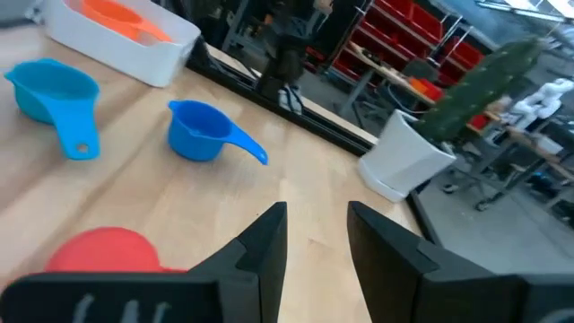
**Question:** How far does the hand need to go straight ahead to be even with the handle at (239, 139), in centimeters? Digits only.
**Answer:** 26.8

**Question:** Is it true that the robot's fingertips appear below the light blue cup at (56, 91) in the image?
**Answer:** yes

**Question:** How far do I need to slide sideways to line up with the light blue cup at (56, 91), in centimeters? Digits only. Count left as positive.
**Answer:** 27.2

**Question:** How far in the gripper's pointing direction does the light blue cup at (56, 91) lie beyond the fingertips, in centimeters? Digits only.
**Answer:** 23.4

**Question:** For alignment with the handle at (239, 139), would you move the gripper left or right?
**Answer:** left

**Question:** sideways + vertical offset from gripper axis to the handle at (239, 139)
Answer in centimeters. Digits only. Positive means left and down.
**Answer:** 7.5, 4.8

